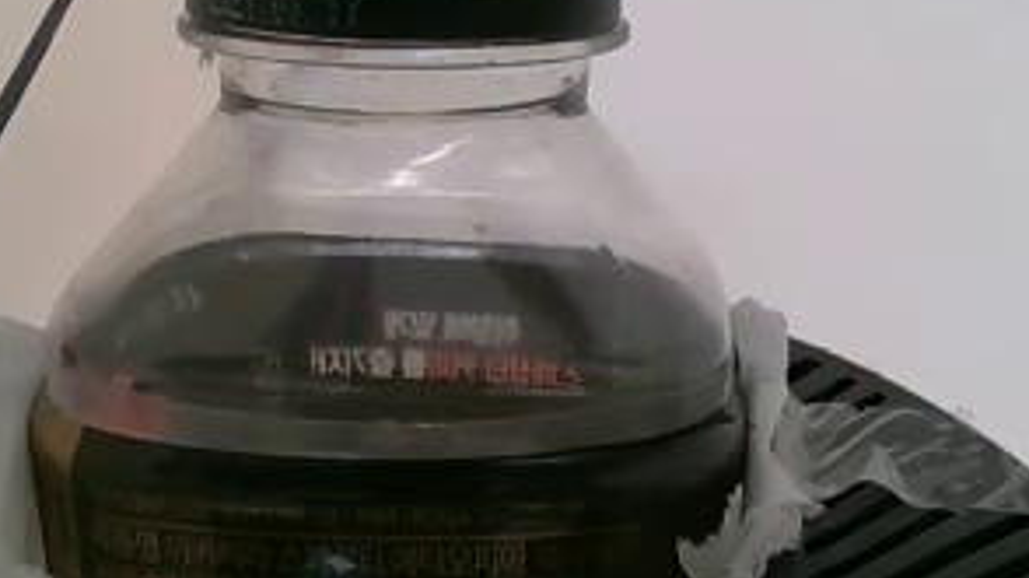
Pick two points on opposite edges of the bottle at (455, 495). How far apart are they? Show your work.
Physical size ≈ 5.0 cm
Edge pixels: (40, 495), (726, 495)
Apparent size = 726 - 40 = 686 px
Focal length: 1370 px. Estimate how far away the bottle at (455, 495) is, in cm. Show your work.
Depth = focal length · physical size / apparent size = 1370 · 5.0 / 686 = 10.0 cm
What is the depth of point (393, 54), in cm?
9.9
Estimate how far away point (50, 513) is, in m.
0.10
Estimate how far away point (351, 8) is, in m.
0.10
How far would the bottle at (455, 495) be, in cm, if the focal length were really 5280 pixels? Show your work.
Depth = focal length · physical size / apparent size = 5280 · 5.0 / 686 = 38.5 cm
